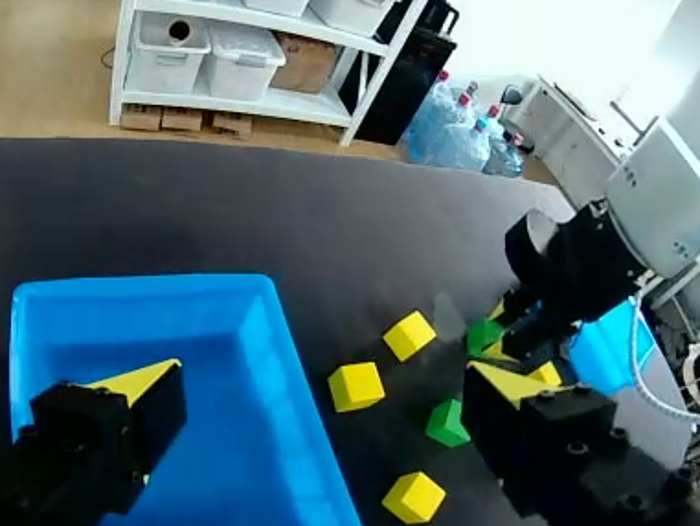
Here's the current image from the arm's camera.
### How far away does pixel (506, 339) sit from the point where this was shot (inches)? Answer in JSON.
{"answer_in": 13.2}

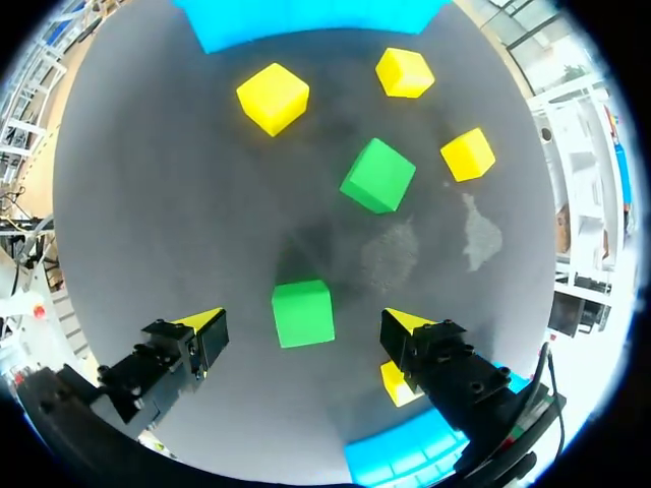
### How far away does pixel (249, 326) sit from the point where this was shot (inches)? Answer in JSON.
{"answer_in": 5.1}

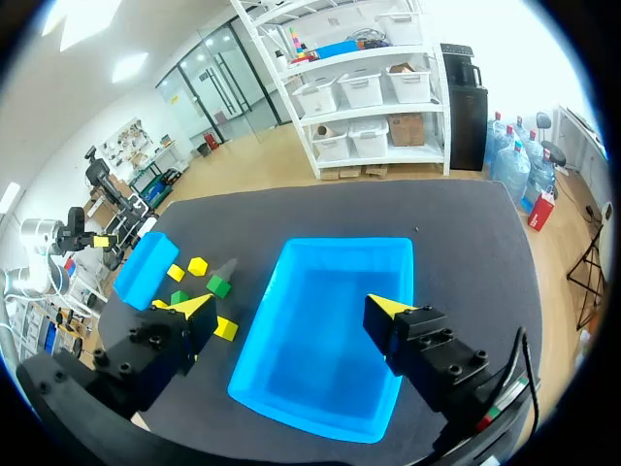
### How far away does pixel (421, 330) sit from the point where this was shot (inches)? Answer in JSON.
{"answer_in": 2.4}

